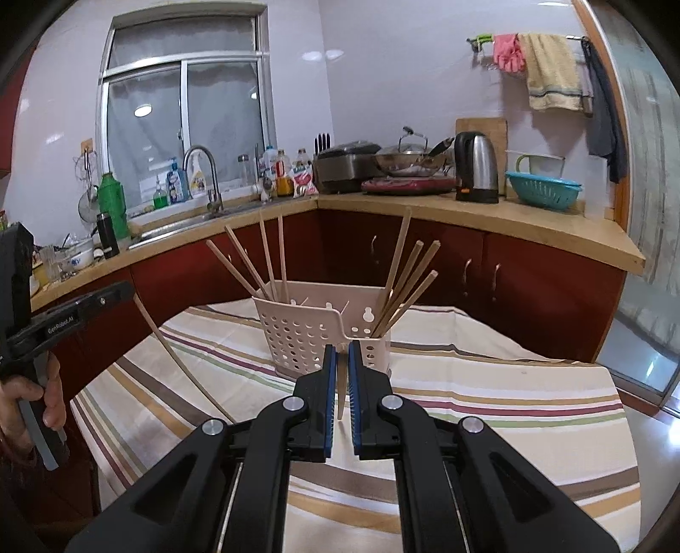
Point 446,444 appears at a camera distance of 6.4 centimetres.
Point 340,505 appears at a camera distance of 20.3 centimetres.
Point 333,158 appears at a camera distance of 105.8 centimetres.
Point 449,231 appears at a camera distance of 63.3 centimetres.
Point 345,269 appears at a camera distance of 107.0 centimetres.
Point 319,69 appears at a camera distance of 136.8 centimetres.
